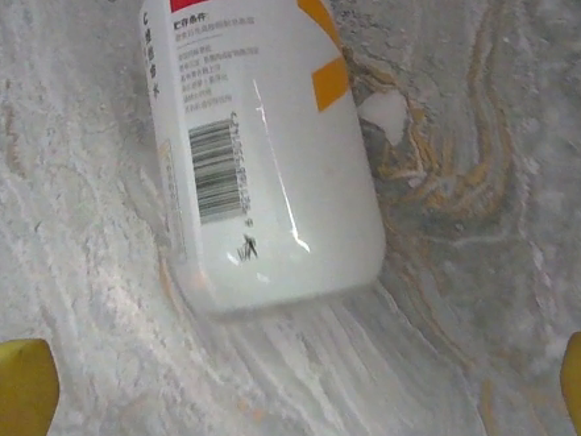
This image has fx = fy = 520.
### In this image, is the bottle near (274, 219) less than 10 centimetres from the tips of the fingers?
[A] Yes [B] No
A

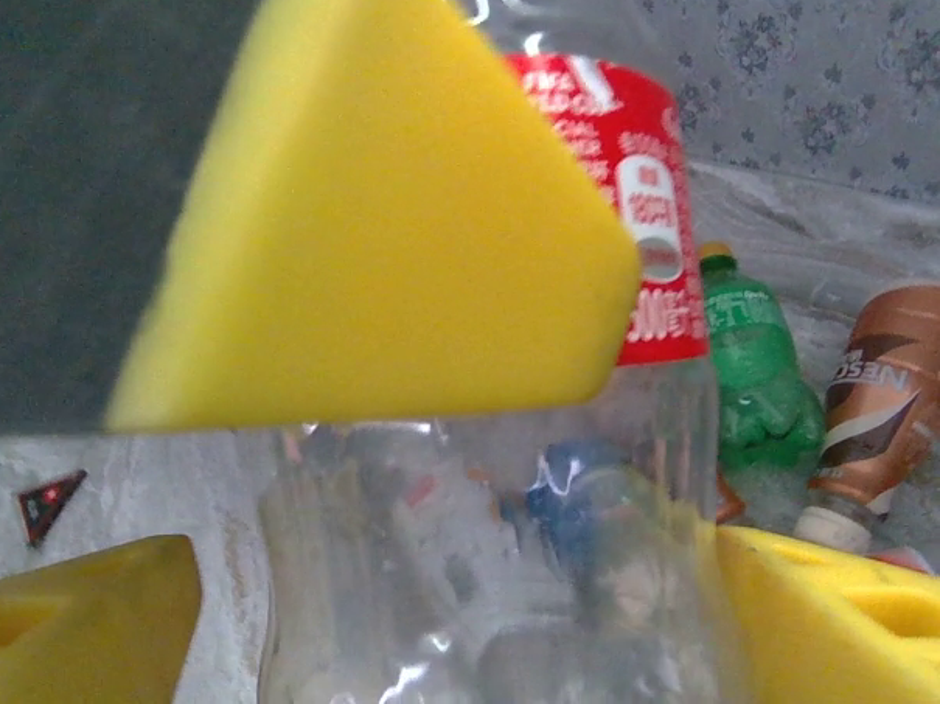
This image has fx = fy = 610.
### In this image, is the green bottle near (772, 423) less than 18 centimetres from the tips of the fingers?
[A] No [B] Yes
A

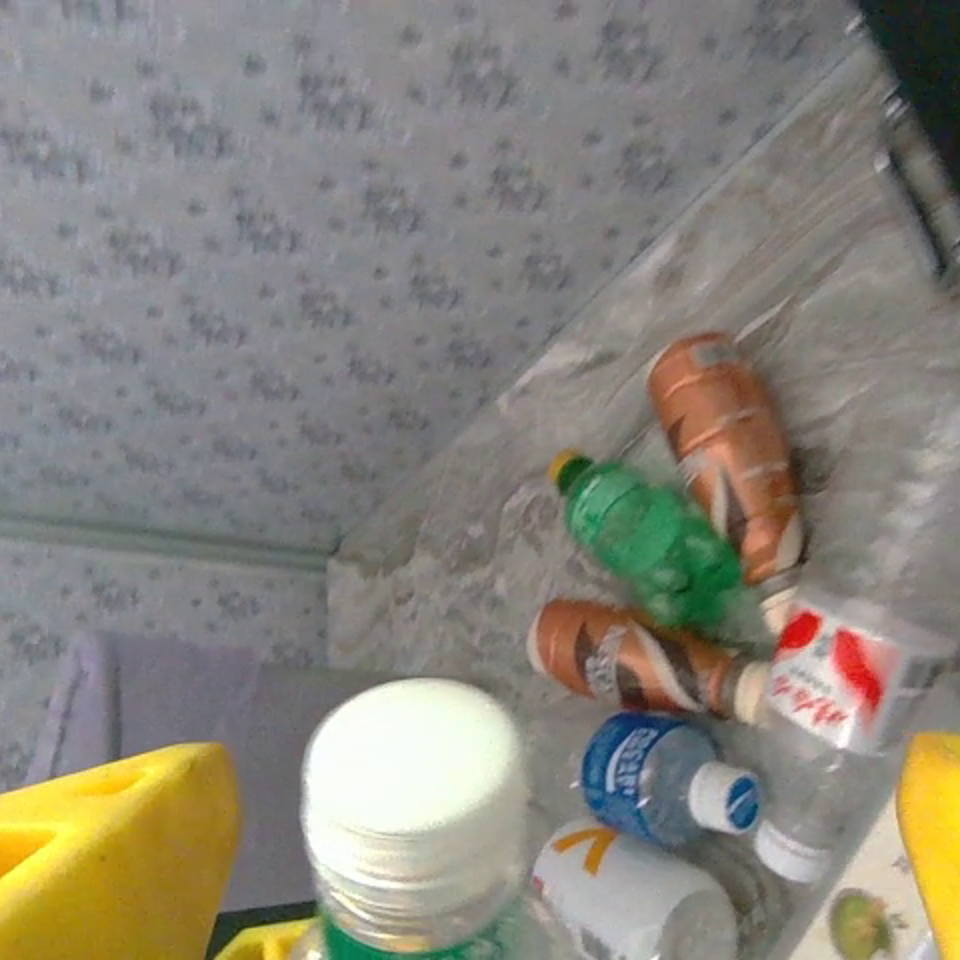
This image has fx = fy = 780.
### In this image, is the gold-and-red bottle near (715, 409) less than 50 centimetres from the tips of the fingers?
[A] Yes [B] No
A

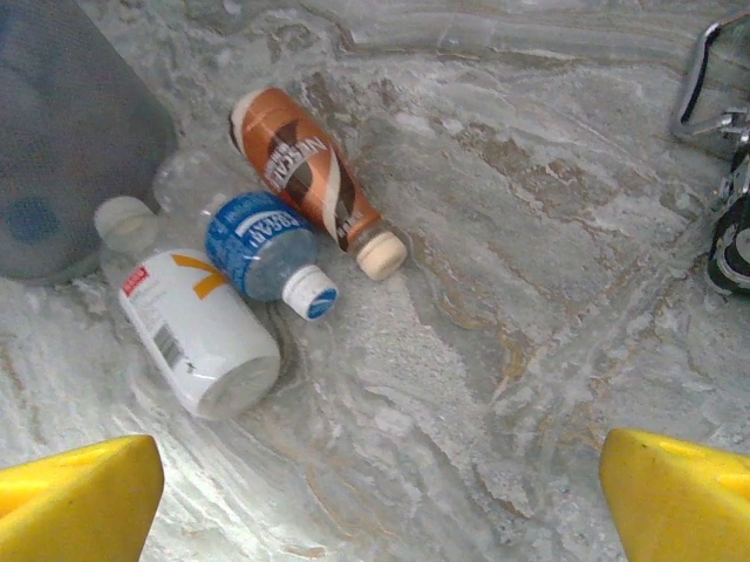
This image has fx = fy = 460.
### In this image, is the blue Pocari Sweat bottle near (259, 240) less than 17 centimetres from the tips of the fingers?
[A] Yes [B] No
B

